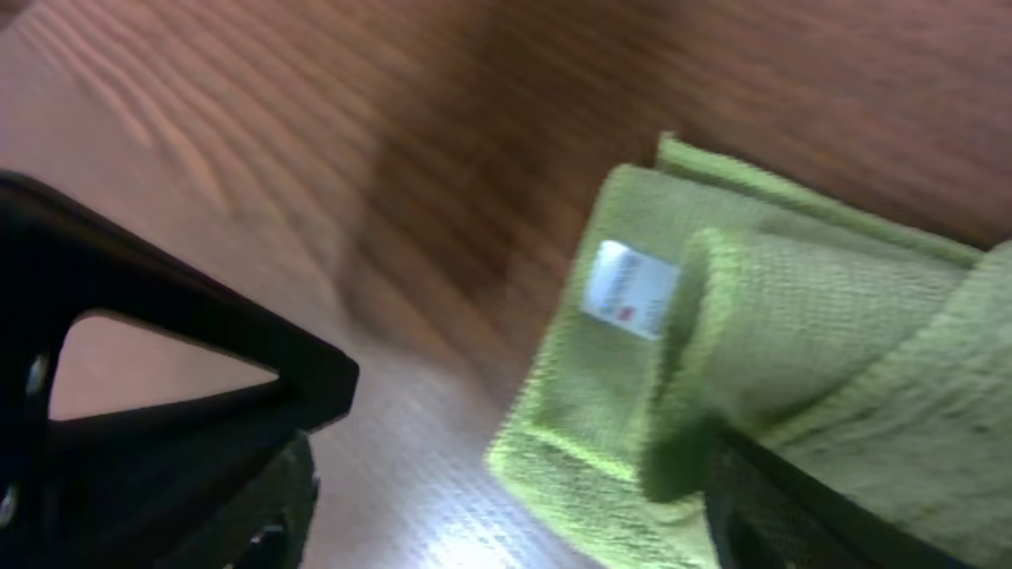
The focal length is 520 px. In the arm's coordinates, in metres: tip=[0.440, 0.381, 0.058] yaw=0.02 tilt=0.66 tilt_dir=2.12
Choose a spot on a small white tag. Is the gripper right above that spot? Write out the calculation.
Small white tag: pixel (634, 282)
Spot straight below the gripper: (565, 431)
Gap right in the picture ~ 0.020 m
Gap up in the picture ~ 0.040 m
Picture right, in the arm's axes = (cos(yaw), sin(yaw)) = (cos(0.02), sin(0.02)) = (1.000, 0.020)
Picture up, in the arm's axes = (-sin(yaw), cos(yaw)) = (-0.020, 1.000)
Move = gap right * picture right + gap up * picture up = 0.020 * (1.000, 0.020) + 0.040 * (-0.020, 1.000) = (0.019, 0.040) m
Target = tip + move = (0.440, 0.381) + (0.019, 0.040) = (0.459, 0.421) m
Length of the move = sqrt(0.019**2 + 0.040**2) = 0.044 m
Lined up (within 0.02 m)? 0.044 >= 0.02, so no
